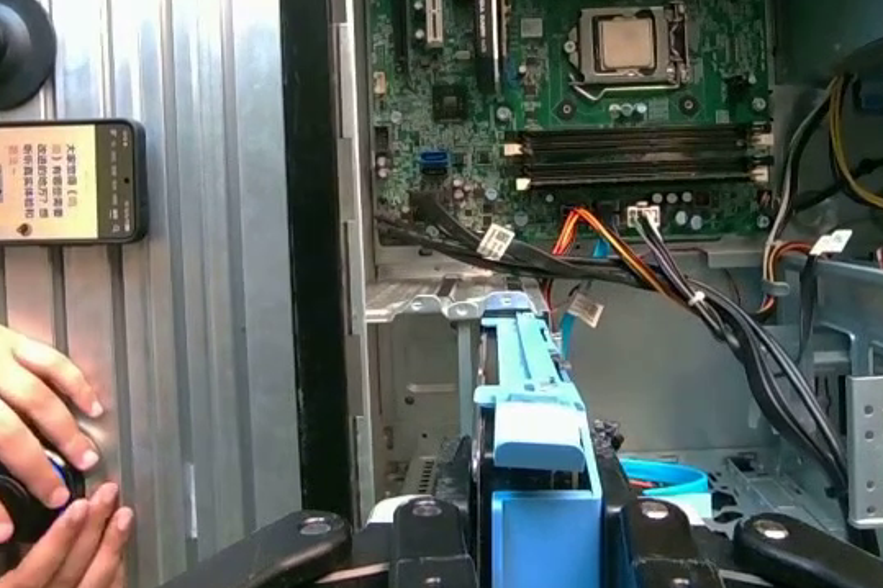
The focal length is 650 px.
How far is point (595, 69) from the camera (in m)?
0.39
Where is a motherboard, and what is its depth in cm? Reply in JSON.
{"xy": [567, 2], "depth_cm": 39.8}
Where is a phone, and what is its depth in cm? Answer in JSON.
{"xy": [46, 182], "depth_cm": 40.9}
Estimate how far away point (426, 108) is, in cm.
40.0
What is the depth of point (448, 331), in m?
0.42
